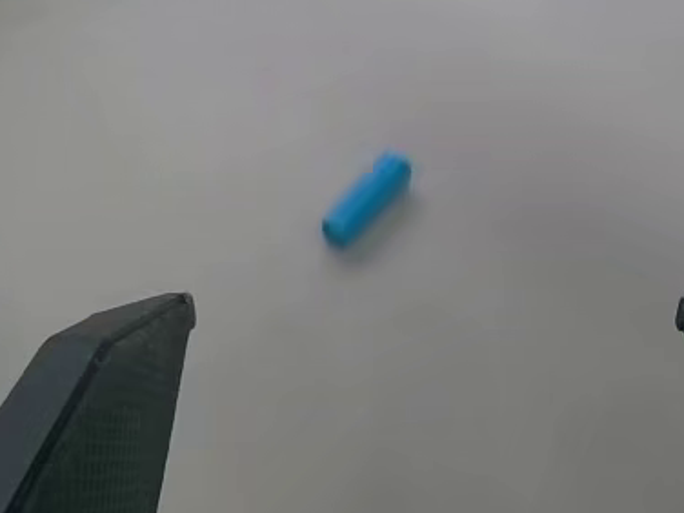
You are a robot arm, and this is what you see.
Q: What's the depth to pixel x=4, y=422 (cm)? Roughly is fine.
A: 6 cm
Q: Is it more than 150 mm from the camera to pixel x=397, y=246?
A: Yes
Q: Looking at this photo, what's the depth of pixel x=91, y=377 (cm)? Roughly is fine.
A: 7 cm
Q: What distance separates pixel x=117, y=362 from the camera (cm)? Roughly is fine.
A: 8 cm
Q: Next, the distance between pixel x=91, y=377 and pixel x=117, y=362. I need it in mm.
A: 6 mm
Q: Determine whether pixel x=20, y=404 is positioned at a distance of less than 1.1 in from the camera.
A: No
